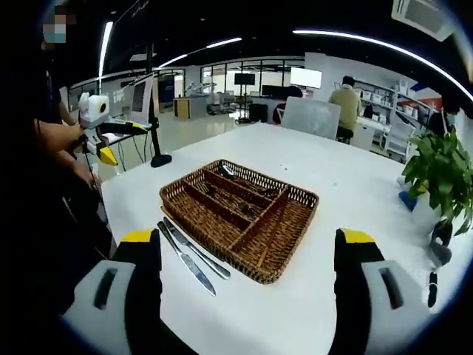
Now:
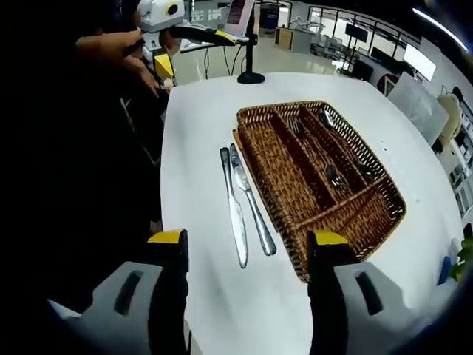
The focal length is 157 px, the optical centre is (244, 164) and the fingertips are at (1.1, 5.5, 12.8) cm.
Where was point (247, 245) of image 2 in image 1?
[207, 279]
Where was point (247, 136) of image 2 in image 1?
[172, 206]
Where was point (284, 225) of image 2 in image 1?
[222, 252]
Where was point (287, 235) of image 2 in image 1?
[229, 257]
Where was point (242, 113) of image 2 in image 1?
[163, 191]
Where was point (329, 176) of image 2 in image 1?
[243, 209]
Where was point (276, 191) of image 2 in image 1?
[208, 235]
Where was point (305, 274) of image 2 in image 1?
[258, 275]
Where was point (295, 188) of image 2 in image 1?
[221, 229]
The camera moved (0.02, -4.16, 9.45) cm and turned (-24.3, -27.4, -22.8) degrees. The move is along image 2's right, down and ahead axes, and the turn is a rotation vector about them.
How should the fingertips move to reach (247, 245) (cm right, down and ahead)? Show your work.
In image 1: (207, 279)
Lens distortion: too large to triangulate
Depth: about 21.2 cm
Right of the camera: about 0.4 cm
Down from the camera: about 12.0 cm
From the fingertips = (right, down, depth) - fingertips = (0.4, 12.0, 21.2) - (1.1, 5.5, 12.8) = (-0.7, 6.5, 8.4) cm
Would closing now pinch that exact spot? no
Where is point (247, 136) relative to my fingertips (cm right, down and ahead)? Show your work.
In image 1: (172, 206)
Lens distortion: too large to triangulate
Depth: about 27.3 cm
Right of the camera: about 0.6 cm
Down from the camera: about -5.0 cm
From the fingertips = (right, down, depth) - fingertips = (0.6, -5.0, 27.3) - (1.1, 5.5, 12.8) = (-0.5, -10.5, 14.5) cm
Would closing now pinch that exact spot? no
